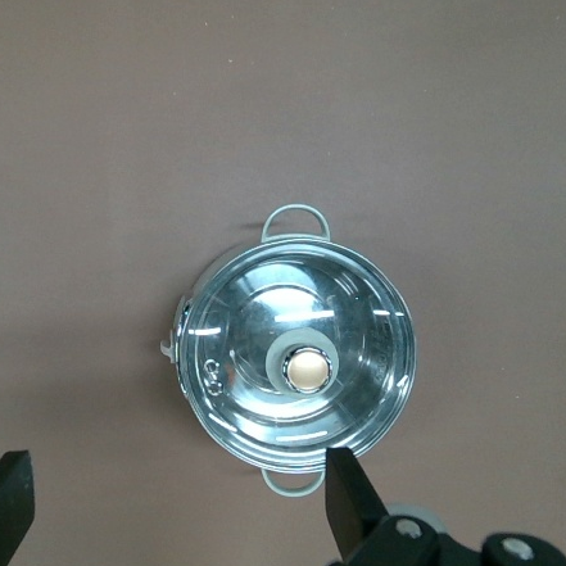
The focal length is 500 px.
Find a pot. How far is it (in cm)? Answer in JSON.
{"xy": [290, 345], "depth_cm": 46.8}
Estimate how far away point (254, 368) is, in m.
0.592
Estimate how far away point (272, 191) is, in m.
0.630
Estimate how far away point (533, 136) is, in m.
0.627
